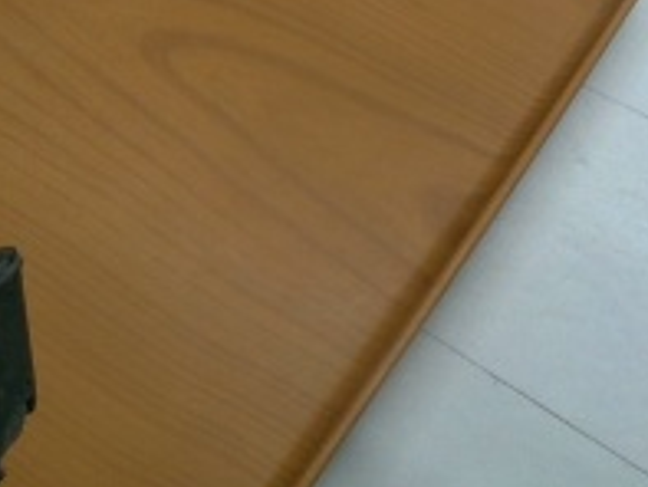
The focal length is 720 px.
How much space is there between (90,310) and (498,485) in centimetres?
11.0

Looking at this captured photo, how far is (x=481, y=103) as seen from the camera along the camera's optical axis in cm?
21.1

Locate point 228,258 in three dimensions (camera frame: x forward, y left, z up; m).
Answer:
(0.191, 0.026, -0.004)

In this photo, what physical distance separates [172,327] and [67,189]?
53mm

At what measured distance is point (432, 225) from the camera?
0.19 m

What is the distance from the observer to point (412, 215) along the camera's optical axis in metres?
0.20

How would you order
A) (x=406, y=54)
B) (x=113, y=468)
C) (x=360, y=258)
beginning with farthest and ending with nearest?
(x=406, y=54) > (x=360, y=258) > (x=113, y=468)

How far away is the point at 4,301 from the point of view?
8.2cm

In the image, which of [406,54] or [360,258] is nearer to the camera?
[360,258]

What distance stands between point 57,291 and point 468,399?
109 mm

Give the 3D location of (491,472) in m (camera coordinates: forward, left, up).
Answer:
(0.170, -0.039, -0.054)

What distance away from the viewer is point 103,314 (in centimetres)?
18.5

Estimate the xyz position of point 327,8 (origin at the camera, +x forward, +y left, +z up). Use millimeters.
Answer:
(227, -1, 75)

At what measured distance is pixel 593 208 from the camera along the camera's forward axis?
19.8 cm

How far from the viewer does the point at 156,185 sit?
0.659 feet

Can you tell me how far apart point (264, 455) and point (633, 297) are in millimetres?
103

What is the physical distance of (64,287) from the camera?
188 millimetres

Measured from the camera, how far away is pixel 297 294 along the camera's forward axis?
0.19 m

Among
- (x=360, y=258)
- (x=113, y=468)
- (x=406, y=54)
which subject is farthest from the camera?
(x=406, y=54)

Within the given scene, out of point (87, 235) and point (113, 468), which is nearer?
point (113, 468)

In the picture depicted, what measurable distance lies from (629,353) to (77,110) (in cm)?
16.8

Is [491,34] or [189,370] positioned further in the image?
[491,34]

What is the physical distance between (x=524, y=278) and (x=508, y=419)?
38 mm
